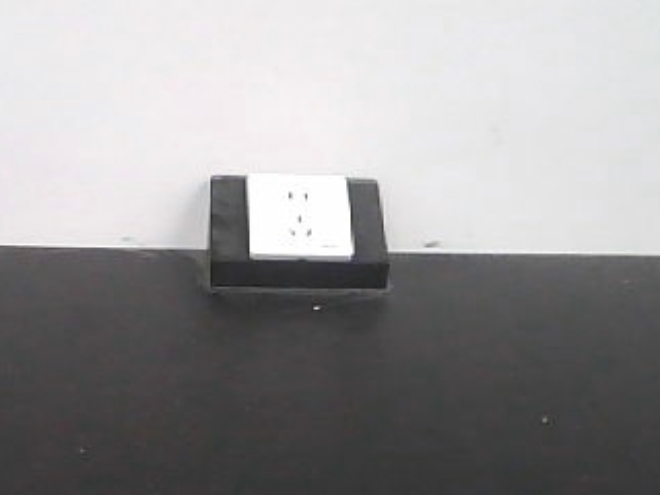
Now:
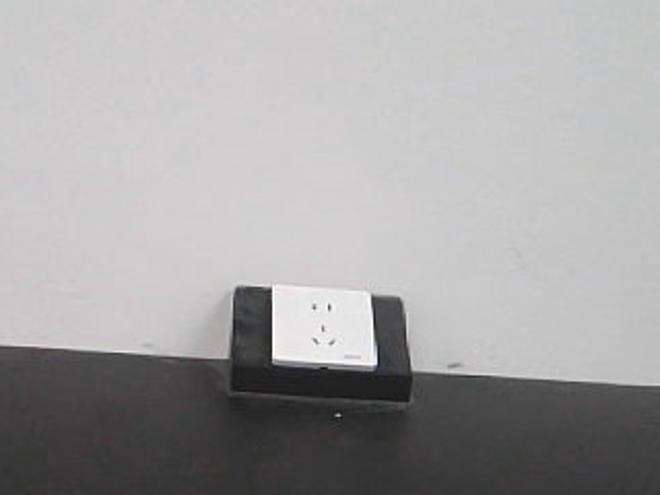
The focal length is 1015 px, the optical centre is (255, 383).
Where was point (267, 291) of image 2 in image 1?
[242, 181]
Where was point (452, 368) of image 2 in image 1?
[430, 247]
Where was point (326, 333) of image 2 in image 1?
[303, 223]
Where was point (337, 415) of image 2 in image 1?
[316, 307]
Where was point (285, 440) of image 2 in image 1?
[266, 338]
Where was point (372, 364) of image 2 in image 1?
[349, 253]
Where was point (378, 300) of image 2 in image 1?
[354, 184]
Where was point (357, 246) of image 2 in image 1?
[332, 129]
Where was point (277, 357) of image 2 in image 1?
[255, 251]
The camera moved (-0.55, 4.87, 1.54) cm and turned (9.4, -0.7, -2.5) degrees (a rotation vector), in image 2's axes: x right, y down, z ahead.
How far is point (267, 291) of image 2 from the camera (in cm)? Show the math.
Match in image 1: (242, 181)
Lens distortion: small
Corrected for the turn = (242, 181) rotated by (-9.4, 0.7, 2.5) degrees = (260, 350)
Disparity in y = 350 - 291 = 59 px
Pixels from centre = 350 - 383 = -33 px
Depth = (focal length · move down - pixels from centre · move ahead) / disparity = (1015 · 4.87 - (-33) · 1.54) / 59 = (4943.05 - (-50.82)) / 59 = 4993.87 / 59 = 84.6 cm
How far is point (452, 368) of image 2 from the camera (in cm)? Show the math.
Match in image 1: (430, 247)
Lens distortion: small
Corrected for the turn = (430, 247) rotated by (-9.4, 0.7, 2.5) degrees = (444, 422)
Disparity in y = 422 - 368 = 54 px
Pixels from centre = 422 - 383 = 39 px
Depth = (focal length · move down - pixels from centre · move ahead) / disparity = (1015 · 4.87 - 39 · 1.54) / 54 = (4943.05 - 60.06) / 54 = 4882.99 / 54 = 90.4 cm
